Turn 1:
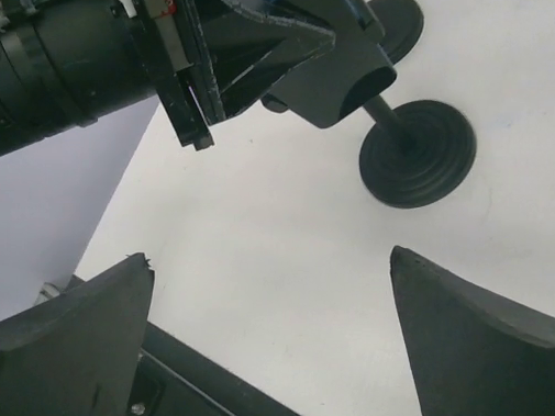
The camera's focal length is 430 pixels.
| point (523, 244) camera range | 32.5 centimeters |
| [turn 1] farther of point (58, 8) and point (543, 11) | point (543, 11) |
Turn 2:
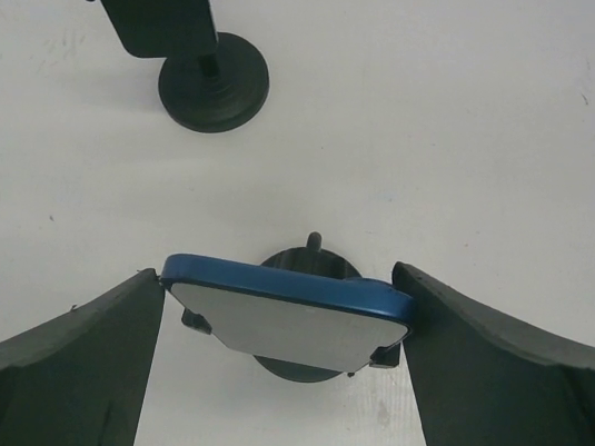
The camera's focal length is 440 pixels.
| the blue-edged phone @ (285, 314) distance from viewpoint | 14.6 centimeters |
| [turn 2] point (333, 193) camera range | 40.7 centimeters |
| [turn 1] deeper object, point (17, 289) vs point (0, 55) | point (17, 289) |
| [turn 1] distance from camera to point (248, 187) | 53.7 centimeters |
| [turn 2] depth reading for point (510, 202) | 40.5 centimeters |
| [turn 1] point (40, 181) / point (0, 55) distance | 66.5 centimeters |
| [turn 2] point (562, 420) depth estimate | 6.2 centimeters |
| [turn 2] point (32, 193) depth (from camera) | 40.6 centimeters |
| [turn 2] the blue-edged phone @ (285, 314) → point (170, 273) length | 4.2 centimeters |
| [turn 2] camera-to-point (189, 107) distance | 41.8 centimeters |
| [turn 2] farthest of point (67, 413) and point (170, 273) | point (170, 273) |
